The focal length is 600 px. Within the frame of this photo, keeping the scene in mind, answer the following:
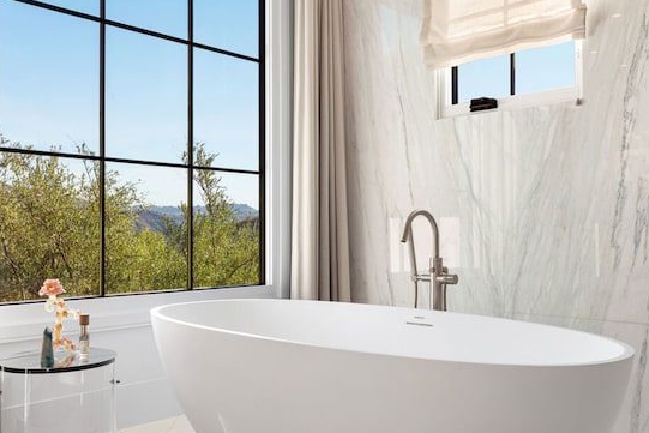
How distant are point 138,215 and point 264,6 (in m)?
3.41

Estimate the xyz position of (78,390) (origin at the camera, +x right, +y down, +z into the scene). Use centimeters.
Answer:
(-90, 63, 219)

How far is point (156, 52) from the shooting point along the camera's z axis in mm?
6329

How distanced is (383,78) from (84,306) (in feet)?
6.28

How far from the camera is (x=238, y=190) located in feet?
22.0

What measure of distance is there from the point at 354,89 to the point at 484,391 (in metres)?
2.33

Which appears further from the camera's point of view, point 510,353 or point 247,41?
point 247,41

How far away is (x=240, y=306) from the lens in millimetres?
2653

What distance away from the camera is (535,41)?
266cm

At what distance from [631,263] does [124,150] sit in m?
4.57

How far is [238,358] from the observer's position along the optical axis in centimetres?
179

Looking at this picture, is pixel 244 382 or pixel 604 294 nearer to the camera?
pixel 244 382

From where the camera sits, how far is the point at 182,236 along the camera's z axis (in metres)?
6.37

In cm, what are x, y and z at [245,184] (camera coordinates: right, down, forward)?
(-86, -35, 660)

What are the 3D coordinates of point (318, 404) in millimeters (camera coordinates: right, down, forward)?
(-16, 507, 1623)

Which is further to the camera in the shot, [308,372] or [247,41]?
[247,41]

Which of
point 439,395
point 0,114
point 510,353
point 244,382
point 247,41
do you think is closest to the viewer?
point 439,395

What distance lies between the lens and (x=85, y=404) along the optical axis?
2.21 metres

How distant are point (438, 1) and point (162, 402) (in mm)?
2375

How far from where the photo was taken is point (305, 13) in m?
3.33

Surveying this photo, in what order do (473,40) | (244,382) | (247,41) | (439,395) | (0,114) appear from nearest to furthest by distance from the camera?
(439,395) → (244,382) → (473,40) → (0,114) → (247,41)

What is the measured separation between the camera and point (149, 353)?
9.15ft

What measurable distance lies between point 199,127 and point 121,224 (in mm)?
1304
